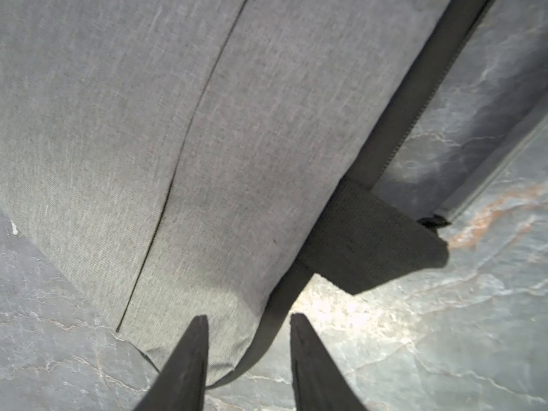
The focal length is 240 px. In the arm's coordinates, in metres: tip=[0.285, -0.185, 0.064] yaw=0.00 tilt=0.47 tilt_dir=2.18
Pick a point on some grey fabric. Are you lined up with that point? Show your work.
Grey fabric: at (324, 44)
Going straight down, the gripper lands at: (253, 307)
Offset right in the image ≈ 0.028 m
Offset up in the image ≈ 0.100 m
Image right, in the arm's axes = (cos(yaw), sin(yaw)) = (cos(0.00), sin(0.00)) = (1.000, 0.000)
Image up, in the arm's axes = (-sin(yaw), cos(yaw)) = (0.000, 1.000)
Move = offset right × image right + offset up × image up = 0.028 × (1.000, 0.000) + 0.100 × (0.000, 1.000) = (0.028, 0.100) m
Target = tip + move = (0.285, -0.185) + (0.028, 0.100) = (0.313, -0.085) m
Distance to move = √(0.028² + 0.100²) = 0.104 m
Lined up (within 0.02 m)? 0.104 ≥ 0.02, so no
